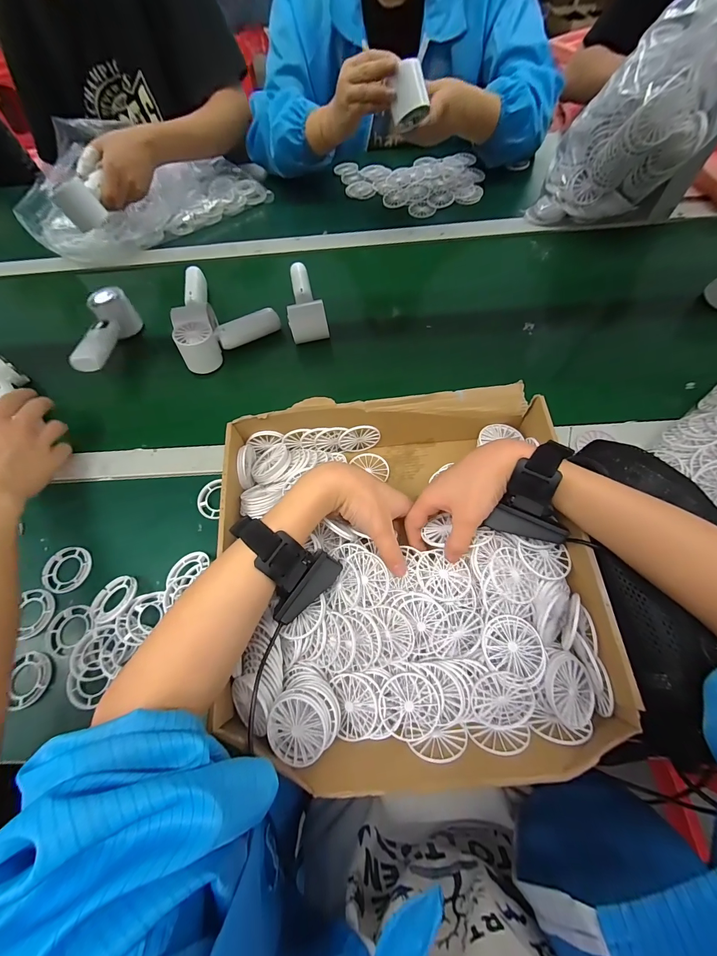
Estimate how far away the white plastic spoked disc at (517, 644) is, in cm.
30.4
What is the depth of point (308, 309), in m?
0.524
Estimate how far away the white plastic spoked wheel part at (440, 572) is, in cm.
33.6
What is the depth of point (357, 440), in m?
0.424
